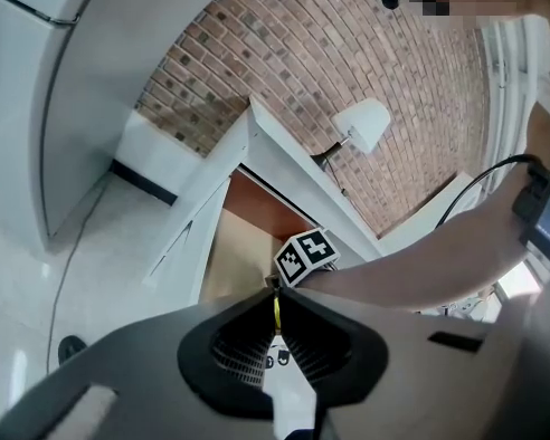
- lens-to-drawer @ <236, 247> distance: 41.0 centimeters
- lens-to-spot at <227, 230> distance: 40.8 centimeters
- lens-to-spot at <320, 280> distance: 25.1 centimeters
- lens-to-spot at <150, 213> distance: 74.7 centimeters
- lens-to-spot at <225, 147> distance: 45.1 centimeters
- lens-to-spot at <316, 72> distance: 59.0 centimeters
